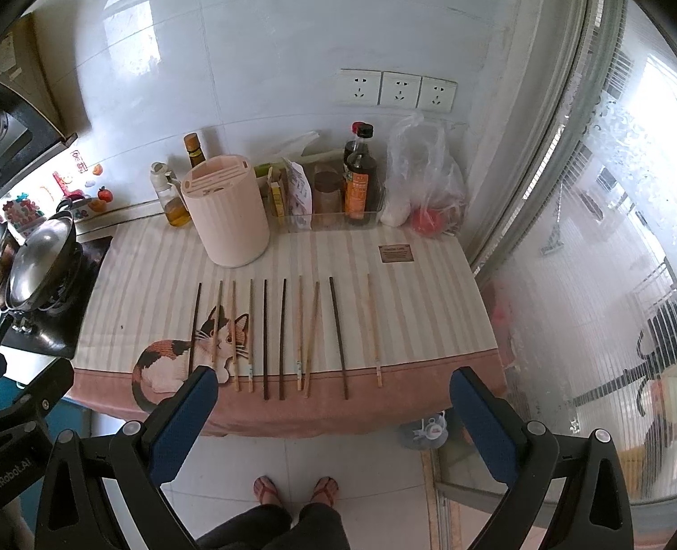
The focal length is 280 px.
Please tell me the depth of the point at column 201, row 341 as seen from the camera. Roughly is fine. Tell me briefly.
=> It's roughly 19 in from the lens.
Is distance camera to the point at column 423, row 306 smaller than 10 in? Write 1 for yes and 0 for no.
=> 0
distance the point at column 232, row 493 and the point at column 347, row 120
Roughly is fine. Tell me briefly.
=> roughly 56 in
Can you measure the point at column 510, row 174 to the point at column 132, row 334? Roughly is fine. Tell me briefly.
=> approx 36 in
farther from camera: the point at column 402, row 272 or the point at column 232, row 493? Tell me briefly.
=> That's the point at column 232, row 493.
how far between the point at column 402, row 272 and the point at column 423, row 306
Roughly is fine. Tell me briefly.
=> My estimate is 4 in.
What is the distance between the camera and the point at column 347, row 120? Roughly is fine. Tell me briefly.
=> About 22 in.
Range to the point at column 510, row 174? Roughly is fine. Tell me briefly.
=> That's 20 in.
